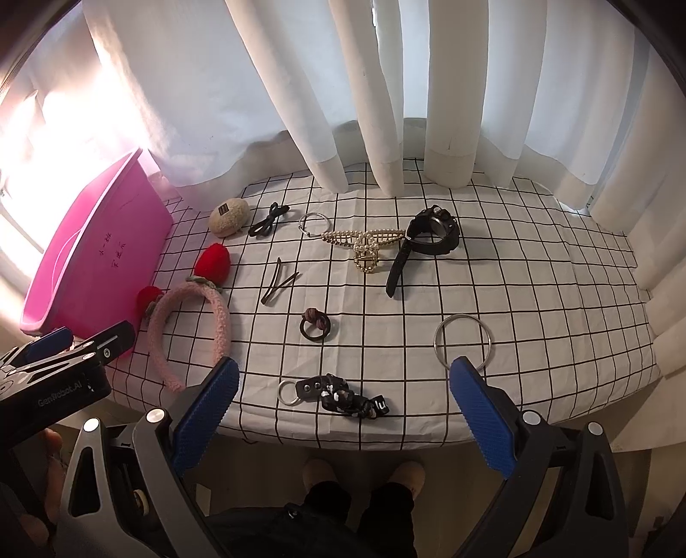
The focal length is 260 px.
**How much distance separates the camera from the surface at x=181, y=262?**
The depth of the surface at x=181, y=262 is 40.3 centimetres.

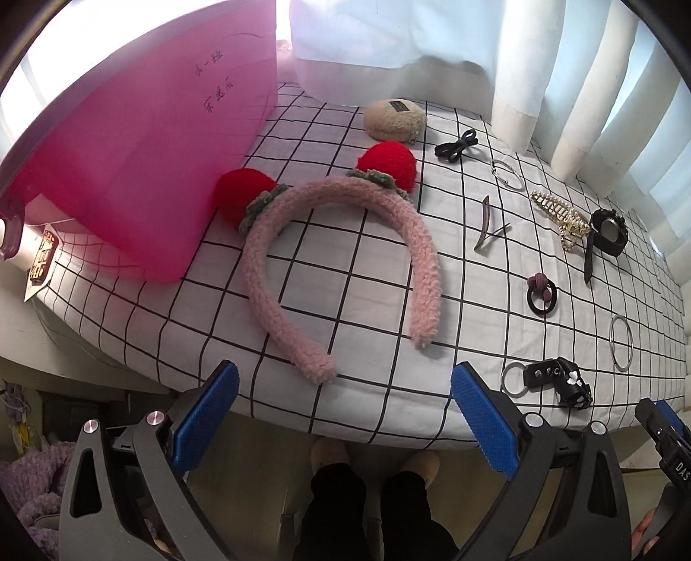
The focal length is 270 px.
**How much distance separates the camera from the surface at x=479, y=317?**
The depth of the surface at x=479, y=317 is 20.1 centimetres.

